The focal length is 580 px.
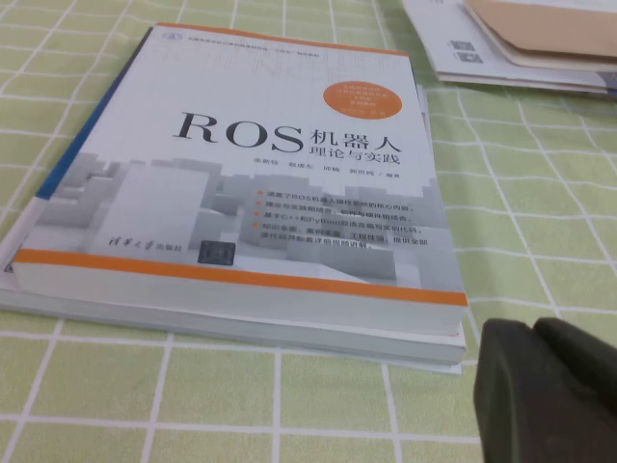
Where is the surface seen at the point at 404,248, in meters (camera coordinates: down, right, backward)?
(0.005, 0.043, -0.267)

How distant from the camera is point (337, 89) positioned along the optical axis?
0.385 m

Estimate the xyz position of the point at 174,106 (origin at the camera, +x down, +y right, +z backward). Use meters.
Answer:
(-0.079, -0.082, -0.355)

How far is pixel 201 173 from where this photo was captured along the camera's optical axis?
30.4 centimetres

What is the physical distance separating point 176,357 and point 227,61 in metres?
0.229

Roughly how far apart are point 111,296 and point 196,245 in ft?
0.140

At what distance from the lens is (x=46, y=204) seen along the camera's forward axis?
290 mm

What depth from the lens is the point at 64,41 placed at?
48.5 centimetres

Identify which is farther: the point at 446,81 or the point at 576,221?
the point at 446,81

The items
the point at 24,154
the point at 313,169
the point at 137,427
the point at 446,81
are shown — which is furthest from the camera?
the point at 446,81

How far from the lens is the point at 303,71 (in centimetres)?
40.2

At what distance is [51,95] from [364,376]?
0.310 m

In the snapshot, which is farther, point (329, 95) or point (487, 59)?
point (487, 59)

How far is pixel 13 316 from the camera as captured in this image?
0.893 feet

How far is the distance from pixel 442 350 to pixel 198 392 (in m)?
0.105

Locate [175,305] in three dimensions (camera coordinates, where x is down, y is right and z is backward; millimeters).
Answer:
(30, -59, -257)

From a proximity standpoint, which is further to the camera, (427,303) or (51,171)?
(51,171)

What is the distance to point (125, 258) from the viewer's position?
0.840 feet

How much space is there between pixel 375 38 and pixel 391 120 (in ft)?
0.632

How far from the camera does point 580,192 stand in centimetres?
36.7

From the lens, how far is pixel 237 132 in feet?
1.104

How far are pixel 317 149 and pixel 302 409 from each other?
0.489ft

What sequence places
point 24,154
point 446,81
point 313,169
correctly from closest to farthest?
point 313,169, point 24,154, point 446,81
